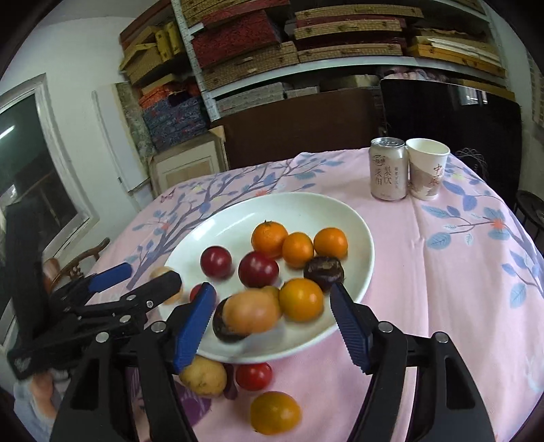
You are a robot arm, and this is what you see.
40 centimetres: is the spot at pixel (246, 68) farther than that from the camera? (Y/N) Y
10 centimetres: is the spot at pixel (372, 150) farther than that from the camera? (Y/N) Y
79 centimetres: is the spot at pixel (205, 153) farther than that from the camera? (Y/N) Y
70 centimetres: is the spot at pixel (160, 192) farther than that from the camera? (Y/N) Y
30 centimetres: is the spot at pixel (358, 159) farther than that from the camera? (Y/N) Y
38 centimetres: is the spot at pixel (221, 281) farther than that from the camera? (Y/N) N
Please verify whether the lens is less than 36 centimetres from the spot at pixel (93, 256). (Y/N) N
